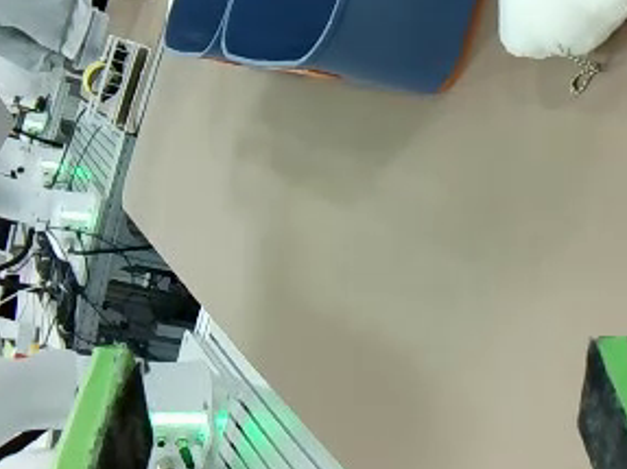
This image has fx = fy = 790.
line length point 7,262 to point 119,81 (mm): 1173
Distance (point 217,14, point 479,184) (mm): 437
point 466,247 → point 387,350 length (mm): 92
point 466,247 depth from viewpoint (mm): 437
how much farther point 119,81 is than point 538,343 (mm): 1817
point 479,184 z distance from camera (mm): 436
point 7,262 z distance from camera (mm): 2990
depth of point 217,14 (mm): 777
